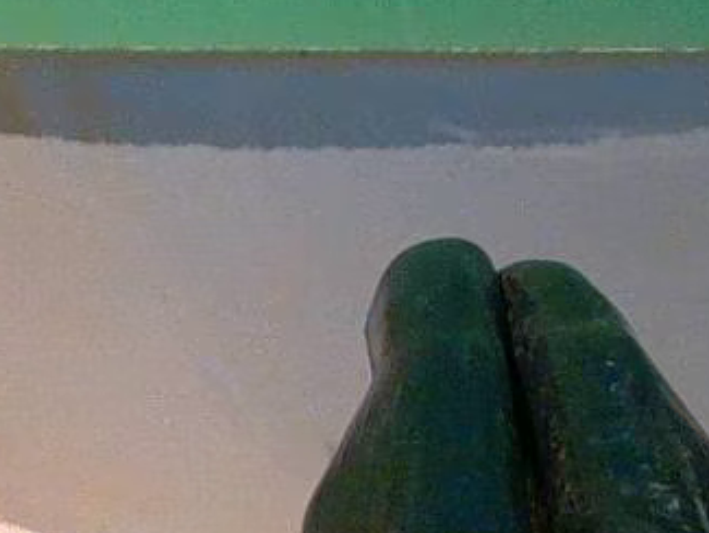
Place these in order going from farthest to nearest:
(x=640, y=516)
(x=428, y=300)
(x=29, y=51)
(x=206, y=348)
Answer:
(x=206, y=348) → (x=29, y=51) → (x=428, y=300) → (x=640, y=516)

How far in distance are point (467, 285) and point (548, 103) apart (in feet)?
0.65

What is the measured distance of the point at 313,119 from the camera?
1.054 feet

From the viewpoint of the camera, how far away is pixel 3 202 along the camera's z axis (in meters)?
0.45

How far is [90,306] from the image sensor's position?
1.618ft

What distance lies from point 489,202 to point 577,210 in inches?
1.26

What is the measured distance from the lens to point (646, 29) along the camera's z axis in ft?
0.77

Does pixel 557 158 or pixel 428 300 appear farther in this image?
pixel 557 158

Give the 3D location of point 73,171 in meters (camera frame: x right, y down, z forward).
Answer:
(-0.127, -0.043, 0.408)

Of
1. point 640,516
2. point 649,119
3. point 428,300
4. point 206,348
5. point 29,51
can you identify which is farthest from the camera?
point 206,348

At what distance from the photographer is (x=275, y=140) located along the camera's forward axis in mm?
338

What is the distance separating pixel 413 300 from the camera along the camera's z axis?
0.282ft

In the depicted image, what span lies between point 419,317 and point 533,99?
0.21 meters

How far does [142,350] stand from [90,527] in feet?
1.12

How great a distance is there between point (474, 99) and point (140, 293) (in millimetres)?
241

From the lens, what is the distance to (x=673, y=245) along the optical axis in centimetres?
29.2

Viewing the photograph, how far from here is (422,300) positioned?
0.09 m

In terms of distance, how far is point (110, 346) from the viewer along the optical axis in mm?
517

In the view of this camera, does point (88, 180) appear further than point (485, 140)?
Yes

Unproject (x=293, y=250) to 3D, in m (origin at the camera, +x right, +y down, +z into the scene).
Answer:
(-0.025, -0.007, 0.382)

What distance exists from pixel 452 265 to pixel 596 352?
2.4 cm

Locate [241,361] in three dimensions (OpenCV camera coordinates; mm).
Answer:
(-59, 50, 470)
